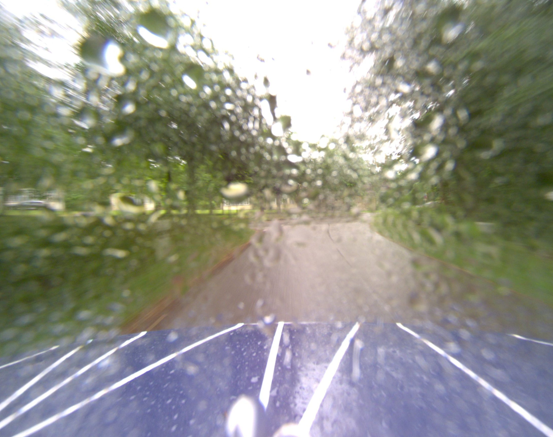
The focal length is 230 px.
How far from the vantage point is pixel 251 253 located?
8155 mm

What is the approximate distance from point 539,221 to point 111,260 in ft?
40.9

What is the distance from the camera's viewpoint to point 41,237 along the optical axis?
500cm

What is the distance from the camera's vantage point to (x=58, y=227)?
7.43 metres

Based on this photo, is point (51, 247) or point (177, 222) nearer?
point (51, 247)

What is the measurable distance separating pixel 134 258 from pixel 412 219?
13781 millimetres

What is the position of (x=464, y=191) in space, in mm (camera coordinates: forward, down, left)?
(9546, -1137, -8052)

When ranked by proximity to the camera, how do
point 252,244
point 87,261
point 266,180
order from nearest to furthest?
point 87,261, point 252,244, point 266,180

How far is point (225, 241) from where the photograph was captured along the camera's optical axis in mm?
9848

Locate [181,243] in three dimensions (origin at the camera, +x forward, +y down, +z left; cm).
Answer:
(815, 86, 329)

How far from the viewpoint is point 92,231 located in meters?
6.16

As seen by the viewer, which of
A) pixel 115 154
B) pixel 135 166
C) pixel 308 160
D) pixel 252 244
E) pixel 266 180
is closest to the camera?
pixel 252 244

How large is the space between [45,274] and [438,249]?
9.96 metres

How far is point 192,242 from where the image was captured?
8.47 metres

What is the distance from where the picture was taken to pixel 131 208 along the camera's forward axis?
4646cm

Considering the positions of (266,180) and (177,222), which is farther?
(266,180)

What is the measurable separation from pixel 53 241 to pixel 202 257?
338 cm

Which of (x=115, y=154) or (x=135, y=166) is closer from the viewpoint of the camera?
(x=115, y=154)

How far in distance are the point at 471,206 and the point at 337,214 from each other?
33.7 m

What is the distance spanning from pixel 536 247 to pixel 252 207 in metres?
48.9

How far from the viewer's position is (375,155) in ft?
67.7

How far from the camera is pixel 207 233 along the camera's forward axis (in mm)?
10248

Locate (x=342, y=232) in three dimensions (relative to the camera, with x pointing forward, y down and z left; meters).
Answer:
(15.55, 0.93, -4.55)
